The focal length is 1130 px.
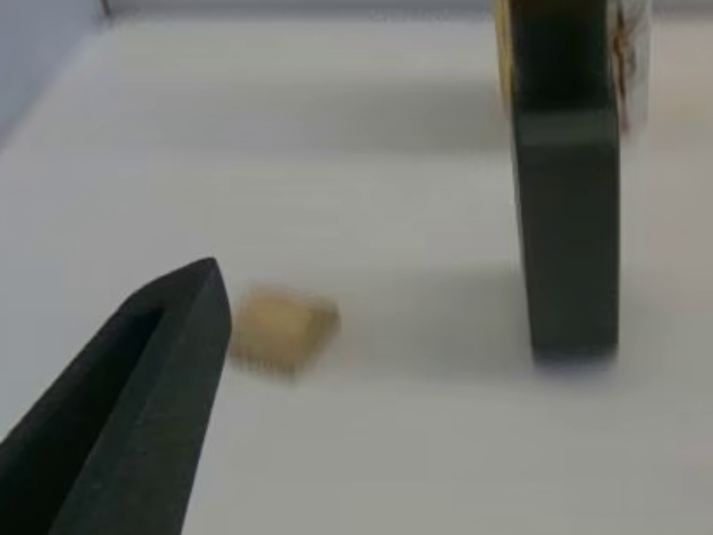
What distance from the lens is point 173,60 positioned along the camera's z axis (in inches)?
25.63

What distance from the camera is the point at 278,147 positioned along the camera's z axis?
0.57 m

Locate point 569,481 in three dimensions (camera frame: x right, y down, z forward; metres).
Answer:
(0.073, 0.073, 0.375)

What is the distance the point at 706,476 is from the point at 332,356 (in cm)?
15.3

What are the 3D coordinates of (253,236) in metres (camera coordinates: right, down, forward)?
(-0.043, -0.013, 0.512)

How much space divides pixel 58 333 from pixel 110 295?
0.03 meters

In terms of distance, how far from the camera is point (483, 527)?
0.37 meters

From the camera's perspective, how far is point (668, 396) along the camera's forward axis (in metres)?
0.40

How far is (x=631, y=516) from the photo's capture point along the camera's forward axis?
0.36 meters

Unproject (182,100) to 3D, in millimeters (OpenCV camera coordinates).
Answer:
(-87, -86, 615)

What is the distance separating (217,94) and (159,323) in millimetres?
515

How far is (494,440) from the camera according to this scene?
1.296ft

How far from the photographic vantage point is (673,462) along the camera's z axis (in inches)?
14.72

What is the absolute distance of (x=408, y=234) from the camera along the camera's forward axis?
49.8cm

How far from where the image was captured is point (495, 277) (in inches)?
18.32

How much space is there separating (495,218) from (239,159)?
136mm

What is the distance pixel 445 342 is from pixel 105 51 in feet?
1.06

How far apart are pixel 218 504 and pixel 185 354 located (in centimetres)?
29.3
